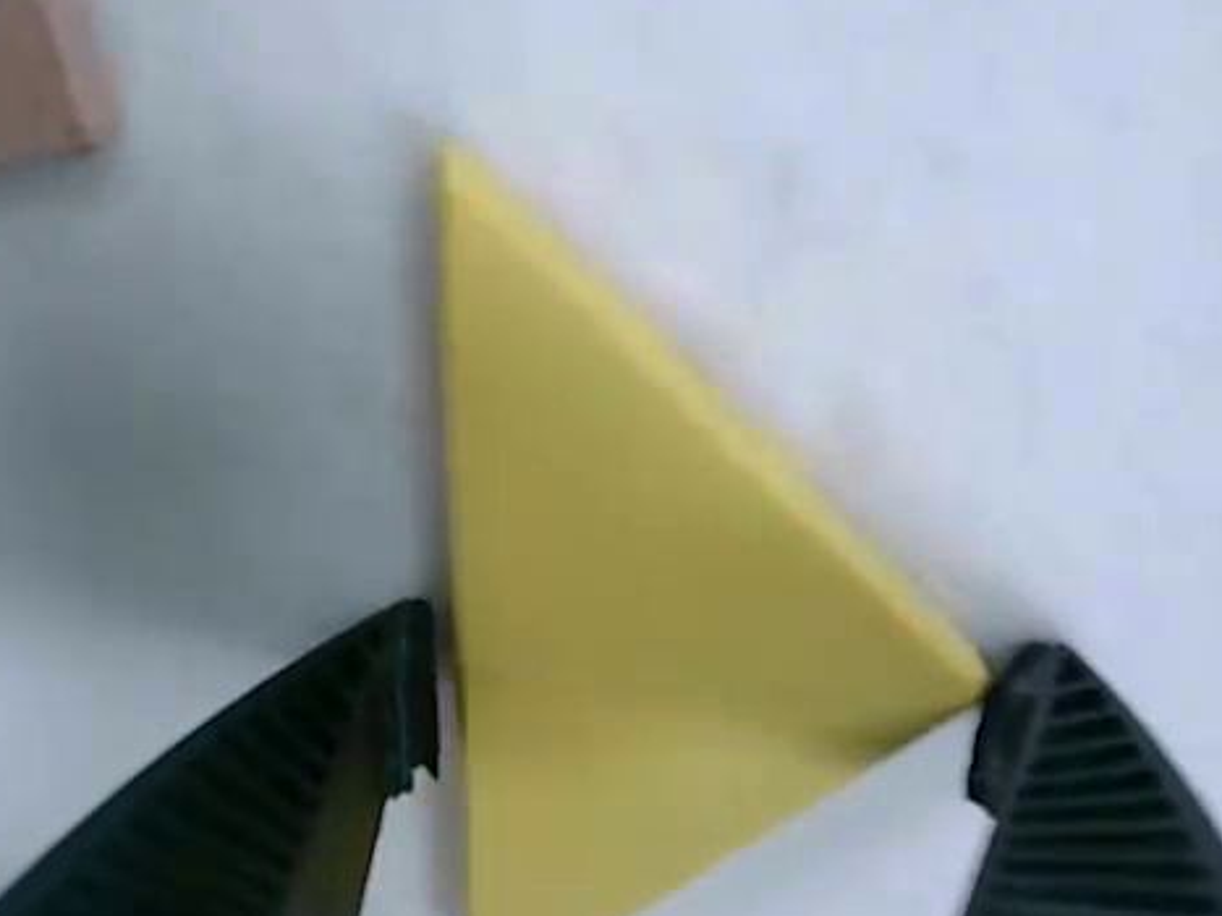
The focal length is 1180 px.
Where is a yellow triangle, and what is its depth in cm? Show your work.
Pixel: (692, 655)
Endpoints: (452, 577), (876, 557)
Apparent span = sqrt((876 - 452)**2 + (577 - 557)**2) = 424 px
Actual span ~ 3.9 cm
Distance = focal length * actual span / apparent span = 1180 * 3.9 / 424 = 10.9 cm
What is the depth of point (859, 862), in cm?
12.8
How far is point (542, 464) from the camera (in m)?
0.10
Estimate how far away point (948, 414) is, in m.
0.10
